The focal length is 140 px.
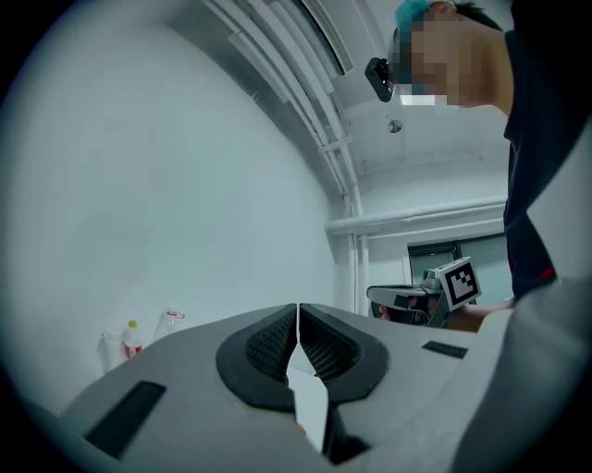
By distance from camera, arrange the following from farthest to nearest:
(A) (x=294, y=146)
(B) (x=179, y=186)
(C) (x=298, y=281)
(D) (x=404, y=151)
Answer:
1. (D) (x=404, y=151)
2. (A) (x=294, y=146)
3. (C) (x=298, y=281)
4. (B) (x=179, y=186)

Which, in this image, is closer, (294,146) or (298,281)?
(298,281)

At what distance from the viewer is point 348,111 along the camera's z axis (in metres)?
1.449

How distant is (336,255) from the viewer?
2276mm

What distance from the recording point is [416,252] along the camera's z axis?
186.4 centimetres

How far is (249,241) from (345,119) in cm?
199.5

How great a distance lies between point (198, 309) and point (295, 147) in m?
1.832

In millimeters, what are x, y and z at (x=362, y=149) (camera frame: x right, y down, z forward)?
(1144, -1544, 2128)

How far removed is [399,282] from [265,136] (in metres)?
2.446

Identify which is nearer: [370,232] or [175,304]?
[175,304]

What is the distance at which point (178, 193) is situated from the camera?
497mm

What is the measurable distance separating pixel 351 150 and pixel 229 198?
2.058 m

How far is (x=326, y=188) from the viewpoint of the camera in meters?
2.381

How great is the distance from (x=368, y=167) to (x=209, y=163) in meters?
2.678

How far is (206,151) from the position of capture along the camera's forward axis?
62.0cm

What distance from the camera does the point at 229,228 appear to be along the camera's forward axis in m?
0.727

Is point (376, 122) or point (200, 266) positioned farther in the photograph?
point (376, 122)

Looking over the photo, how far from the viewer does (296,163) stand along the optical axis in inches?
60.02

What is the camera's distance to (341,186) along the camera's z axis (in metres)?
2.183

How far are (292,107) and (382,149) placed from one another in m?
1.674

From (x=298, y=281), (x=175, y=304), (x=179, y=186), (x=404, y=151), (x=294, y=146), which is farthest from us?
(x=404, y=151)

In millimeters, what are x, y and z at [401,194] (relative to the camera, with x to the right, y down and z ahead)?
(1682, -666, 1907)

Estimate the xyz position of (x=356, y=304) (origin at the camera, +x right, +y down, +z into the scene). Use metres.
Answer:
(0.819, 0.966, 1.751)
